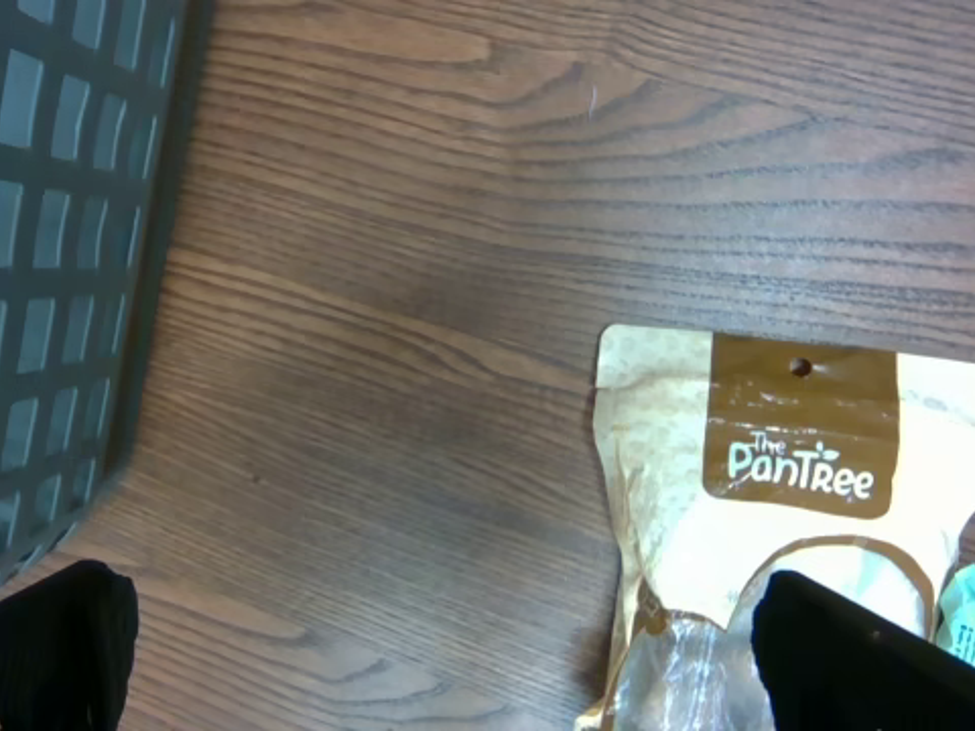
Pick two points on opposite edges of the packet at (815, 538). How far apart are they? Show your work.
Physical span ≈ 13.2 cm
Edge pixels: (613, 527), (958, 547)
Span in the image = √((958 - 613)² + (547 - 527)²) = 346 px
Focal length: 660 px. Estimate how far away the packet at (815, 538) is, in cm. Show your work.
Distance from the camera = focal length × physical span / span in the image = 660 × 13.2 / 346 = 25.2 cm
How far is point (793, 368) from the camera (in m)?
0.257
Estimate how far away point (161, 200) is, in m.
0.294
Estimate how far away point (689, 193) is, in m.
0.268
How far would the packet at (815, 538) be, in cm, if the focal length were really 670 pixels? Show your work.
Distance from the camera = focal length × physical span / span in the image = 670 × 13.2 / 346 = 25.6 cm
